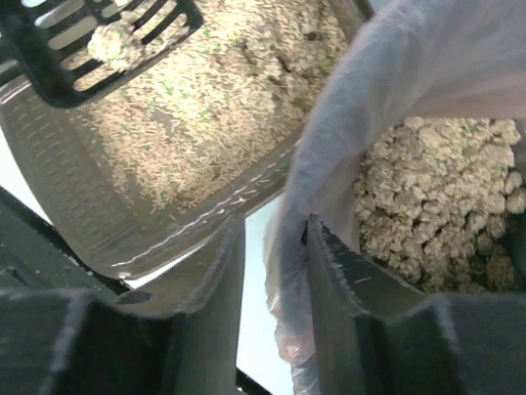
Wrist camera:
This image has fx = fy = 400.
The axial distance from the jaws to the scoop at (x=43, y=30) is 15.1 centimeters.
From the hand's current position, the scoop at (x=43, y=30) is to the left.
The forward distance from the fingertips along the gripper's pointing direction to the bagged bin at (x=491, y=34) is 7.0 centimeters.
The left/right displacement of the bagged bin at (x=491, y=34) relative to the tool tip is 9.1 centimeters to the right.
